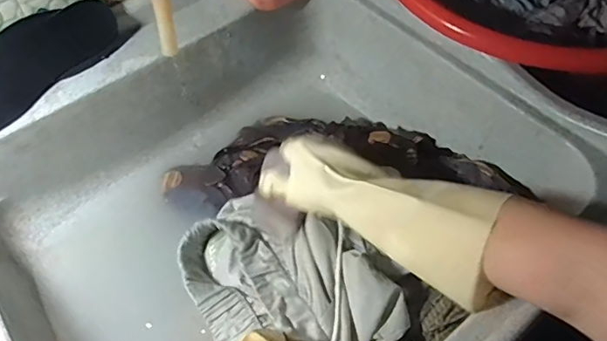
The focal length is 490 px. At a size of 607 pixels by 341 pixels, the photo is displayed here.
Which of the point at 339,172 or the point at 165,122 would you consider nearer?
the point at 339,172

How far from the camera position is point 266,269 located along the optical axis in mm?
570

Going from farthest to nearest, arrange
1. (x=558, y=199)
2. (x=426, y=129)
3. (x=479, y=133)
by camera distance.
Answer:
(x=426, y=129) > (x=479, y=133) > (x=558, y=199)

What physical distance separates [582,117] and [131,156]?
1.779 ft

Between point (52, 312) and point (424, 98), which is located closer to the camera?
point (52, 312)

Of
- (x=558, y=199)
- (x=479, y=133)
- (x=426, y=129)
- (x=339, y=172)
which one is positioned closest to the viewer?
(x=339, y=172)

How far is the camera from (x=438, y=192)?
0.437 m

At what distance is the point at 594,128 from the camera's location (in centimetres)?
52.7

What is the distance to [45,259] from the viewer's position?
591 millimetres

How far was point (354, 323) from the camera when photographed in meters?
0.505

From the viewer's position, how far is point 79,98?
55.0cm

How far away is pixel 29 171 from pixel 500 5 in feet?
2.104

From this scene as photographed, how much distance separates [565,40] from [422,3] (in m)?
0.189

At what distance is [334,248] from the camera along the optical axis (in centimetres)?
56.1

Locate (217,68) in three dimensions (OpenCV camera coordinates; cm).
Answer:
(-11.9, -14.1, 66.6)

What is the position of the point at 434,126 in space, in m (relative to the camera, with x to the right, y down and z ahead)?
(0.173, -0.060, 0.669)

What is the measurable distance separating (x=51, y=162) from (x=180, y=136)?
0.583 feet

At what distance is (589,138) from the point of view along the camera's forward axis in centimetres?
52.9

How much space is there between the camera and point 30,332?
0.497m

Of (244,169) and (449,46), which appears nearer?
(449,46)

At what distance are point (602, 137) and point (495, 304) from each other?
0.227 meters

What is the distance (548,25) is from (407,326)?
0.416 m

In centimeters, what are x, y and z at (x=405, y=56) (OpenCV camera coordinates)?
(13.0, -14.8, 64.1)
